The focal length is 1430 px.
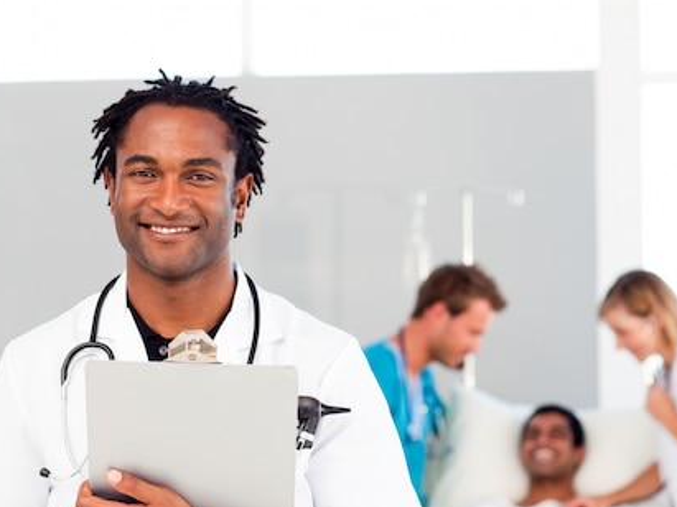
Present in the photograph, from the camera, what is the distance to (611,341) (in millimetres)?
4583

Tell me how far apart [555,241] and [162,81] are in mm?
3163

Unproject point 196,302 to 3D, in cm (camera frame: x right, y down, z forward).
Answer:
(-15, 5, 152)

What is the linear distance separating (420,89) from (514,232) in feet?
1.85

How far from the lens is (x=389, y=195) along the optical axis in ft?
15.3

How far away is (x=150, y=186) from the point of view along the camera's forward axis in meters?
1.44

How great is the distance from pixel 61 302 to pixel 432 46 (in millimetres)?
1518

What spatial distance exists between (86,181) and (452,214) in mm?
1242

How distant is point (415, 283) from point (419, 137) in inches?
19.0

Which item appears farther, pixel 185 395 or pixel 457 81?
pixel 457 81

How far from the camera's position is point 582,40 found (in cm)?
476

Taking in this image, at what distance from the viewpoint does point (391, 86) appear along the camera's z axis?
4.69 m

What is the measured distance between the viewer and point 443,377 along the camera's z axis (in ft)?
15.2

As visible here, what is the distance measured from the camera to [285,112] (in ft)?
15.5

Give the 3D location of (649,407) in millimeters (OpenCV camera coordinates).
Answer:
(772, 382, 3558)

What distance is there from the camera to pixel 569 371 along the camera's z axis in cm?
457

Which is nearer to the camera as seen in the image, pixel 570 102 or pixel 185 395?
pixel 185 395

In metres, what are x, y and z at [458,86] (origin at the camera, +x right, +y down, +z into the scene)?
(0.39, -0.55, 4.67)

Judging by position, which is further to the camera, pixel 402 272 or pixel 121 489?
pixel 402 272

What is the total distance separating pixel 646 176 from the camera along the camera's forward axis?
4674 millimetres

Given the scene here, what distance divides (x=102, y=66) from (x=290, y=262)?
39.5 inches
